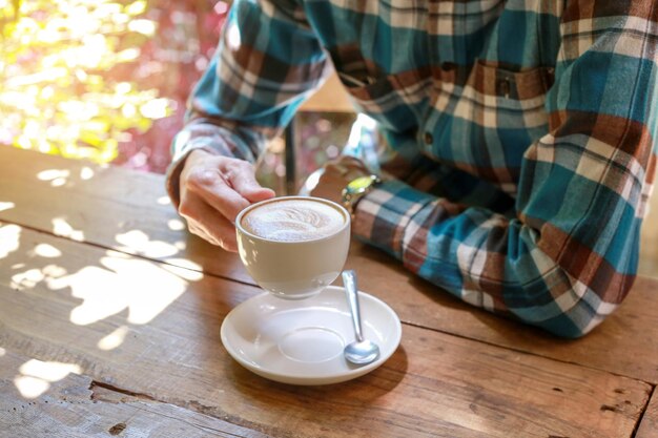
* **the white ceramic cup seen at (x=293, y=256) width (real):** 8.7 cm
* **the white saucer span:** 15.4 cm
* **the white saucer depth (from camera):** 103.0 cm
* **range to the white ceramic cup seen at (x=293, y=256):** 95.6 cm
